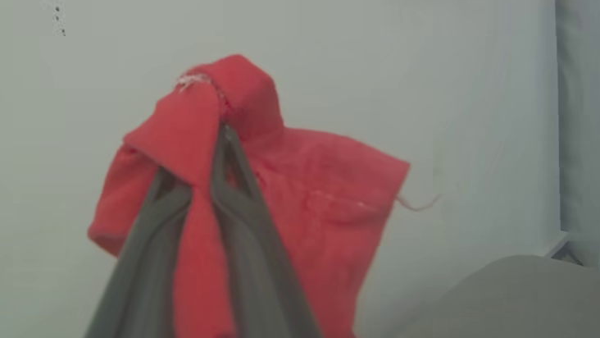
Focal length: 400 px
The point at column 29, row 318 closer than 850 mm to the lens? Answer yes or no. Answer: Yes.
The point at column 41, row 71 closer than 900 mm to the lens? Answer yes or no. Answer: Yes.
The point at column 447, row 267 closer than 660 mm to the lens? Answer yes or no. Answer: No.
